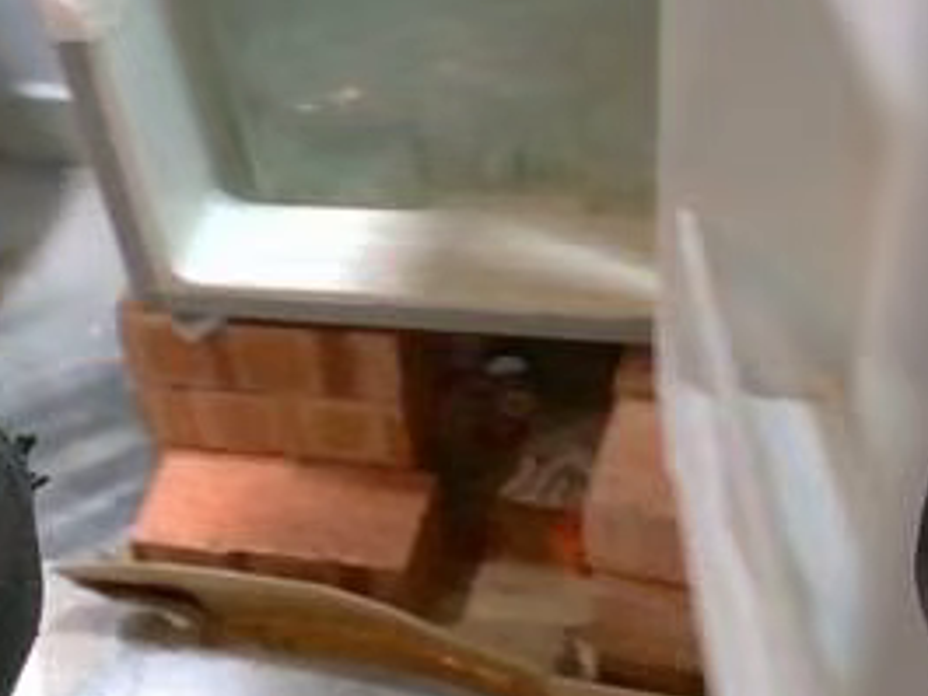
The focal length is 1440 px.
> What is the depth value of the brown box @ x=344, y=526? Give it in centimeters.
98.6 centimeters
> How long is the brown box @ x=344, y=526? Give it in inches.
8.2 inches
